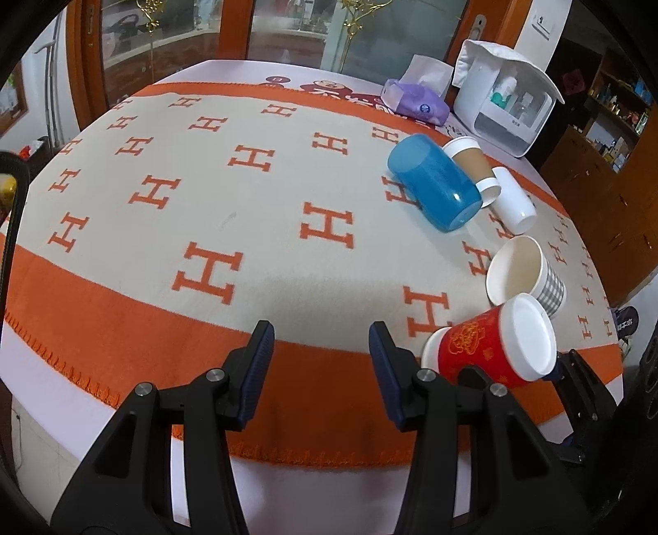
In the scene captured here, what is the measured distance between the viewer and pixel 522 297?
0.115 m

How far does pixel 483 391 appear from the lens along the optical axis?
0.067 m

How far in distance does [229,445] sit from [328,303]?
0.388ft

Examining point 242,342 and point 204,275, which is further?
point 204,275

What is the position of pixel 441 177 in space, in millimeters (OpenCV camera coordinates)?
(124, -86, 233)

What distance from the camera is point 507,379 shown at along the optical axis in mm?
98

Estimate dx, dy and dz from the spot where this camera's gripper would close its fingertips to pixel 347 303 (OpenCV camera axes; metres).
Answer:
(0.018, -0.002, 0.053)

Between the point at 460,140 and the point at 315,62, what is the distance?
1.988ft

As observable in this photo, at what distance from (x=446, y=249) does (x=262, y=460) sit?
246mm

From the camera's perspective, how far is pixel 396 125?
41.3 cm

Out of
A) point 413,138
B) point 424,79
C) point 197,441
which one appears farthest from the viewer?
point 424,79

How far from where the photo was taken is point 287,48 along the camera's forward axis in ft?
1.901

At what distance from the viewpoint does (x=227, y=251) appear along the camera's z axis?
187 millimetres

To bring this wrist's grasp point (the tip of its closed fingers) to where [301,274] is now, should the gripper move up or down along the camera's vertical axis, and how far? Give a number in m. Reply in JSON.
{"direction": "up", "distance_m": 0.023}

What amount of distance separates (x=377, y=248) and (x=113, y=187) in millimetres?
287

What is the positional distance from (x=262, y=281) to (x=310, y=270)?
3.8 cm

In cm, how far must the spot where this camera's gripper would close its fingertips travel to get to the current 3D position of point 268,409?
6.3

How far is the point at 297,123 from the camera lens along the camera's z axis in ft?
1.093

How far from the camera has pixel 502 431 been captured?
0.047 m

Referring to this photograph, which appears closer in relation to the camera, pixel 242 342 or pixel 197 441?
pixel 197 441

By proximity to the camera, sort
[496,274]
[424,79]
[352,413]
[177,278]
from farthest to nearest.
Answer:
1. [424,79]
2. [496,274]
3. [177,278]
4. [352,413]

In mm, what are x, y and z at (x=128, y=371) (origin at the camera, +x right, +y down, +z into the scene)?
(-127, 73, 116)

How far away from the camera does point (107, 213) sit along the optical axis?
7.00 inches

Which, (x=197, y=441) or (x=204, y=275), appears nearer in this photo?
(x=197, y=441)

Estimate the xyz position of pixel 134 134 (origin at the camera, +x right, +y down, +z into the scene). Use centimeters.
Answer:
(-27.3, -18.1, 25.7)

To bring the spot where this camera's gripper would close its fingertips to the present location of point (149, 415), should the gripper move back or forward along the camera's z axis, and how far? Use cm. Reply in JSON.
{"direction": "back", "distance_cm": 7.9}

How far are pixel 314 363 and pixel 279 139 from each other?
10.45 inches
